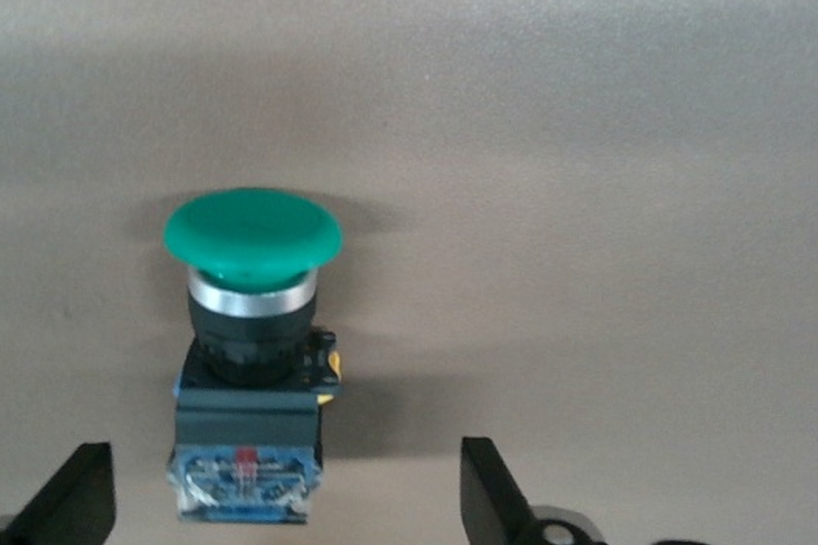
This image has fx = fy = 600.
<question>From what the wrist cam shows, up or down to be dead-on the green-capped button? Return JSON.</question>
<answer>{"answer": "up"}</answer>
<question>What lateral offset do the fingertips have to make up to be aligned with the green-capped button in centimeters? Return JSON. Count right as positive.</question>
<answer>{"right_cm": -0.6}</answer>
